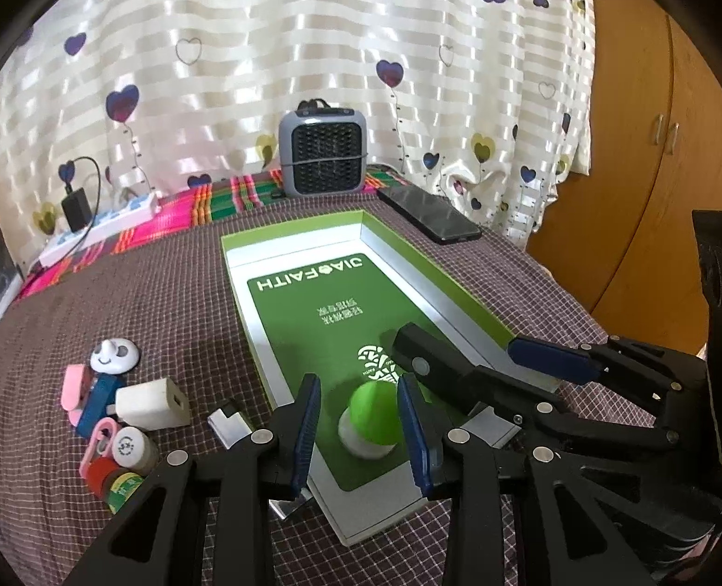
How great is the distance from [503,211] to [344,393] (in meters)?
0.80

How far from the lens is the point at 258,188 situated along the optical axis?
1.386ft

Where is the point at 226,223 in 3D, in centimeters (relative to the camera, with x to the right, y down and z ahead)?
(-16.8, -8.8, 32.4)

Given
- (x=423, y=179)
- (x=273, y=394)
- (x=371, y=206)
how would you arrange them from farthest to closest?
(x=423, y=179) → (x=371, y=206) → (x=273, y=394)

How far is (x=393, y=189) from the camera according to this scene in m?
0.41

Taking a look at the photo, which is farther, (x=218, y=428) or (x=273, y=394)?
(x=273, y=394)

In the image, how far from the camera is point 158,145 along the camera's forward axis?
347 millimetres

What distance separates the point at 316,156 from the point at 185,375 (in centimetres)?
29.4

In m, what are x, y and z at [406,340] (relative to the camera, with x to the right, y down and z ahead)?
(0.027, 0.028, 0.167)

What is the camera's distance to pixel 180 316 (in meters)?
0.20

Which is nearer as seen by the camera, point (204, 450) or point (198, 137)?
point (204, 450)

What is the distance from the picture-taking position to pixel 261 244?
0.25 metres

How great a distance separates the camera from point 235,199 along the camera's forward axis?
1.271 feet

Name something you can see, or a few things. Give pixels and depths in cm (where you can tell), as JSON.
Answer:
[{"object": "green-and-white suction hook", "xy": [369, 422]}, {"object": "box", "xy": [432, 276], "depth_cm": 21.9}, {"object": "curtain", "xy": [311, 53]}]

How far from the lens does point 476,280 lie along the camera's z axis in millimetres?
262

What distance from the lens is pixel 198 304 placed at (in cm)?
21.6

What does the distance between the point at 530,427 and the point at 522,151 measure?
2.540 ft

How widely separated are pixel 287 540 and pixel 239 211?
1.190ft
